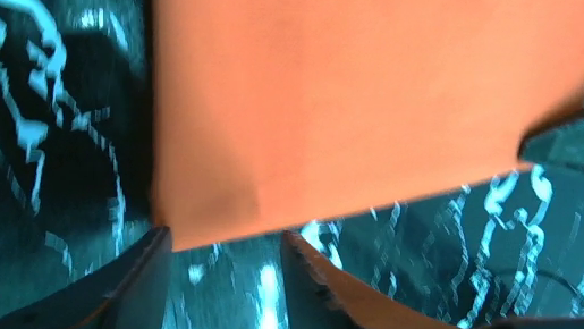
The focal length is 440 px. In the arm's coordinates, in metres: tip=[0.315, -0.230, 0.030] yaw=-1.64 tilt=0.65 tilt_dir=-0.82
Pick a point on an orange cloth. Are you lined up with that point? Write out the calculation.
Orange cloth: at (358, 58)
Where the gripper would land, going straight down: (201, 217)
Gap right in the image ≈ 0.063 m
Gap up in the image ≈ 0.056 m
Image right, in the arm's axes = (cos(yaw), sin(yaw)) = (cos(-1.64), sin(-1.64)) = (-0.069, -0.998)
Image up, in the arm's axes = (-sin(yaw), cos(yaw)) = (0.998, -0.069)
Move = gap right × image right + gap up × image up = 0.063 × (-0.069, -0.998) + 0.056 × (0.998, -0.069) = (0.052, -0.067) m
New position = tip + move = (0.315, -0.230) + (0.052, -0.067) = (0.367, -0.297) m
Length of the move = √(0.052² + (-0.067)²) = 0.085 m
Lined up (within 0.02 m)? 0.085 ≥ 0.02, so no
